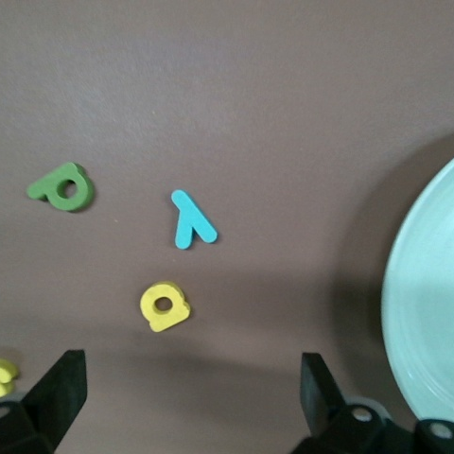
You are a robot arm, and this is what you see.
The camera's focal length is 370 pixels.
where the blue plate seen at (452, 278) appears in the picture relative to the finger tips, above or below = above
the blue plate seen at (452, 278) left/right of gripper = right
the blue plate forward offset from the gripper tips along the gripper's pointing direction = 4cm
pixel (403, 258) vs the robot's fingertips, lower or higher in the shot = higher
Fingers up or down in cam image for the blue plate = up
